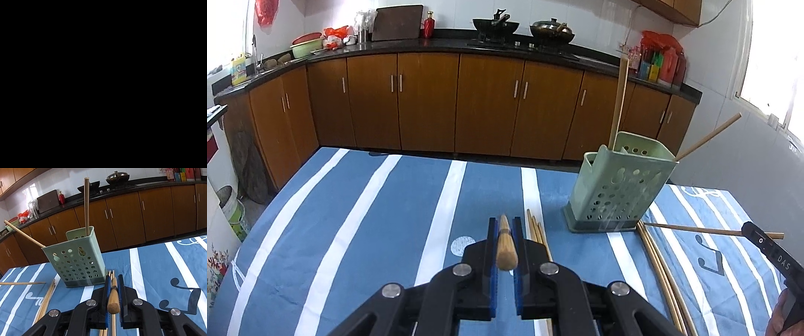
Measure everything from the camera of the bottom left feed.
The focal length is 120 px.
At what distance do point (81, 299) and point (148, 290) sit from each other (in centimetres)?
16.4

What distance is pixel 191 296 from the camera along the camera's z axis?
0.195 metres

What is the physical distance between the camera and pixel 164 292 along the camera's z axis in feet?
0.773

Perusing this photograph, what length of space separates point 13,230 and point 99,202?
1.426 metres

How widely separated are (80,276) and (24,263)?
1.890m

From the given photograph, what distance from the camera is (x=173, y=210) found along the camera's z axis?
4.087 ft

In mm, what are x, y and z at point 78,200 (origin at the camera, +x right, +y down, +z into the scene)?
(-314, -630, 1389)

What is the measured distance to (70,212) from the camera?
53.14 inches

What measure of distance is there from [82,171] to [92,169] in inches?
6.14

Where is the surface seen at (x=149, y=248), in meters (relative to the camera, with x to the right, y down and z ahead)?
(0.157, -0.013, 0.398)

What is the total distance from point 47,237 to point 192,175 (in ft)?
7.324

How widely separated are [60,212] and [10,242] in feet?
3.221

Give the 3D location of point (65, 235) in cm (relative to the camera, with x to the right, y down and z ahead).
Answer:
(-49.5, -20.8, 150.7)

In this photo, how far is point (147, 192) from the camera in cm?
117.5

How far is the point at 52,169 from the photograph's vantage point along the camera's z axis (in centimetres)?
153.2

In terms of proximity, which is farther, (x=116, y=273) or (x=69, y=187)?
(x=69, y=187)

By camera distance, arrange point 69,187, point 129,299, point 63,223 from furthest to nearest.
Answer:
1. point 69,187
2. point 63,223
3. point 129,299

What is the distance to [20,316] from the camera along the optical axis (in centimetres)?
26.5

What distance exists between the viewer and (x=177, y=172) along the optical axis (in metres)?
1.294

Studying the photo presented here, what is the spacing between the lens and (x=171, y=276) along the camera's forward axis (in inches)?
10.48

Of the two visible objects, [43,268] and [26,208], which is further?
[26,208]

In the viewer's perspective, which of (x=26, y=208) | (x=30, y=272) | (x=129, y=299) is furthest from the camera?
(x=26, y=208)

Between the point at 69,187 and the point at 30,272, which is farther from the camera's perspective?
the point at 69,187
